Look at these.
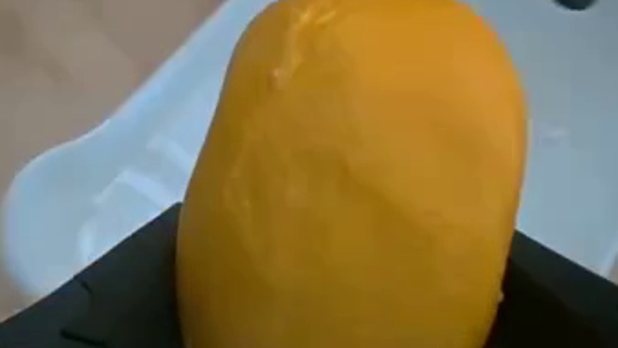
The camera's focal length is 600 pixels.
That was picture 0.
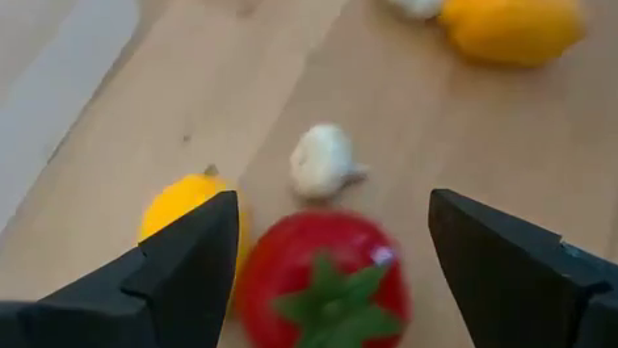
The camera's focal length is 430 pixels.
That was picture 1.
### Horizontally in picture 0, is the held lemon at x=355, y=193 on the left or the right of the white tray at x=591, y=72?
Left.

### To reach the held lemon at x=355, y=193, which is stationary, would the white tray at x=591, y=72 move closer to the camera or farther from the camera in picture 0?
Closer.

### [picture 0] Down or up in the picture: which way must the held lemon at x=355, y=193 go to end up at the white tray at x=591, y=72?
Up.

